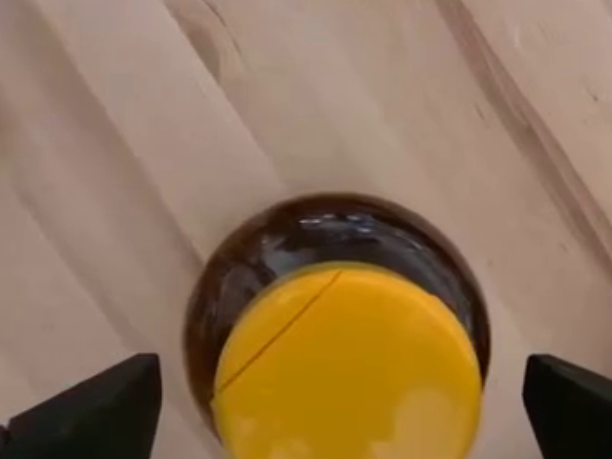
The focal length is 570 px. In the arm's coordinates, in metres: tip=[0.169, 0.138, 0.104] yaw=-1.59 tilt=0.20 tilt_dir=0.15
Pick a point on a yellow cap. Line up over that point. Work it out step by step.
Yellow cap: at (345, 388)
Where the gripper would land: (350, 376)
Offset right in the picture ≈ -0.002 m
Offset up in the picture ≈ 0.001 m
Picture right, in the arm's axes = (cos(yaw), sin(yaw)) = (cos(-1.59), sin(-1.59)) = (-0.019, -1.000)
Picture up, in the arm's axes = (-sin(yaw), cos(yaw)) = (1.000, -0.019)
Move = offset right × picture right + offset up × picture up = -0.002 × (-0.019, -1.000) + 0.001 × (1.000, -0.019) = (0.001, 0.002) m
Goal = tip + move = (0.169, 0.138) + (0.001, 0.002) = (0.170, 0.140) m
Length of the move = √(0.001² + 0.002²) = 0.002 m
Already lined up (within 0.02 m)? 0.002 < 0.02, so yes
